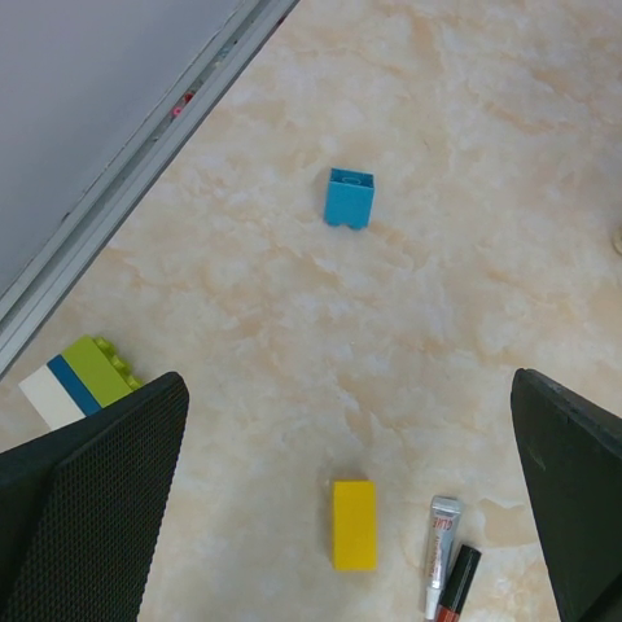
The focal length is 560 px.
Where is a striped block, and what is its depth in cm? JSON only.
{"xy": [82, 381], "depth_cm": 32.7}
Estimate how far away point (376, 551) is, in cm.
32.7
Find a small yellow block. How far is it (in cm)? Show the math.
Position in the image: (353, 493)
Opposite edges: (355, 481), (355, 570)
Apparent span = 570 - 481 = 89 px
Physical span: about 5.0 cm
Distance from the camera = focal length * physical span / apparent span = 560 * 5.0 / 89 = 31.5 cm
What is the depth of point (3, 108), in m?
0.32
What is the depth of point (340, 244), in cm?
39.9
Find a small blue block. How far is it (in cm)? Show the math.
Position in the image: (349, 204)
Opposite edges: (345, 223), (354, 171)
Apparent span = sqrt((354 - 345)^2 + (223 - 171)^2) = 53 px
Physical span: about 3.8 cm
Distance from the camera = focal length * physical span / apparent span = 560 * 3.8 / 53 = 40.2 cm
